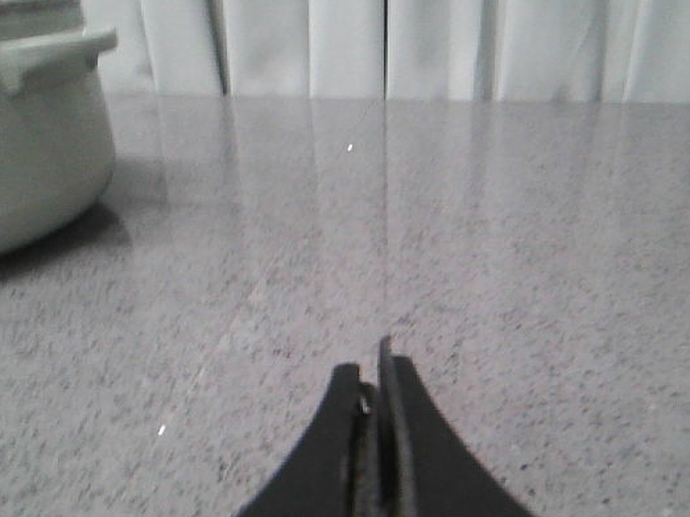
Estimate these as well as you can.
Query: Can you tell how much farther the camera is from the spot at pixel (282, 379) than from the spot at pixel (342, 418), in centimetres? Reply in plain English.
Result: The additional distance from the camera to the spot at pixel (282, 379), beyond the spot at pixel (342, 418), is 19cm.
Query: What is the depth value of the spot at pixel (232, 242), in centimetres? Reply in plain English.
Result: The spot at pixel (232, 242) sits 40cm from the camera.
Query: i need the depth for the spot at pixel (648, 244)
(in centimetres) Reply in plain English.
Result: In camera coordinates, the spot at pixel (648, 244) has a depth of 39cm.
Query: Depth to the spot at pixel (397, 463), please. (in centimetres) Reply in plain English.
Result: The estimated depth of the spot at pixel (397, 463) from the camera is 8cm.
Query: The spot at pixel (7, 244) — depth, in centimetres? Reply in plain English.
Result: The spot at pixel (7, 244) appears at a camera distance of 37cm.
